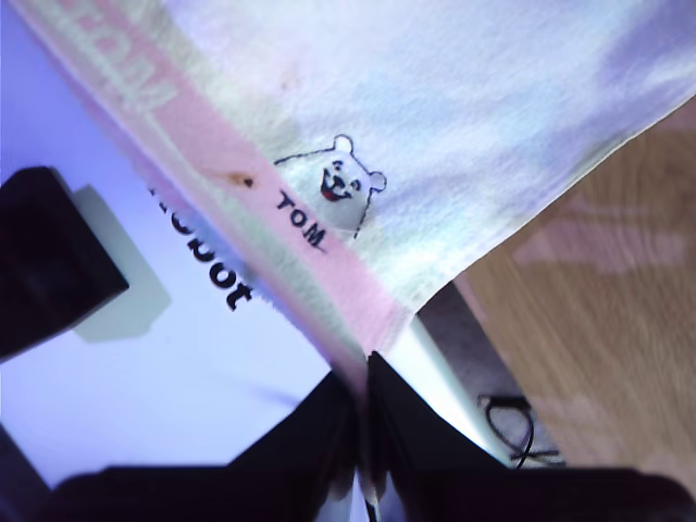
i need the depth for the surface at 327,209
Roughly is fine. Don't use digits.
twenty-three centimetres
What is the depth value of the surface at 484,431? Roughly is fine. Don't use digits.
twenty-six centimetres
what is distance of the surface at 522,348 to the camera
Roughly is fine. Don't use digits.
twenty-four centimetres
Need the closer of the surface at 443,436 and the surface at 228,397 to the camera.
the surface at 443,436
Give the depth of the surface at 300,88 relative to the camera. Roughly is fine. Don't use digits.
twenty-two centimetres
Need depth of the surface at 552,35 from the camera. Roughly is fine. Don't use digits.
twenty centimetres
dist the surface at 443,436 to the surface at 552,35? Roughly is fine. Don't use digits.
eighteen centimetres
